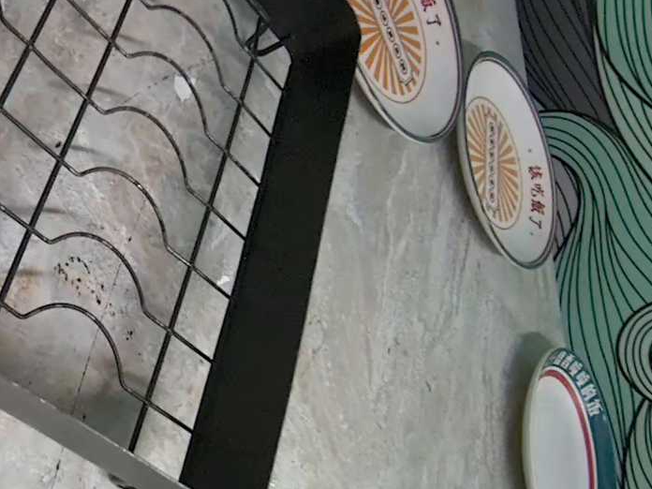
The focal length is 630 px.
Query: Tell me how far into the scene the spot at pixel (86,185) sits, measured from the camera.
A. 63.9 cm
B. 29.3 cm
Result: B
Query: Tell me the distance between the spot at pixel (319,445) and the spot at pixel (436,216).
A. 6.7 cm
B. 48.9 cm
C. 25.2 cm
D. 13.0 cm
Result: C
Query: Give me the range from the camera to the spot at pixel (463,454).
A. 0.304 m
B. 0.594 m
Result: B
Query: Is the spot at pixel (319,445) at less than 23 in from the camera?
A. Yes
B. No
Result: A
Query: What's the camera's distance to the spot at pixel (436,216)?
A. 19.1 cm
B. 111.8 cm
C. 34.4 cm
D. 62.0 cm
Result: D
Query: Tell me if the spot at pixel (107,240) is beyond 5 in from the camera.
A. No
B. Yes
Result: B
